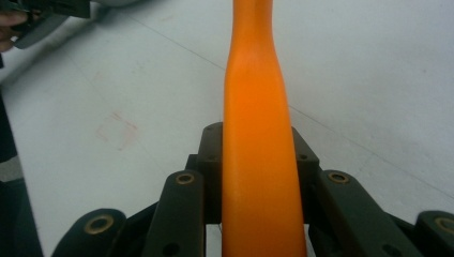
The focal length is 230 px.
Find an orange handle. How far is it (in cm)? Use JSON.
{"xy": [262, 211], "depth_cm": 6.7}
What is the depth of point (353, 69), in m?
0.153
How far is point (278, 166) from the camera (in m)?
0.073
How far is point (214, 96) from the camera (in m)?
0.184
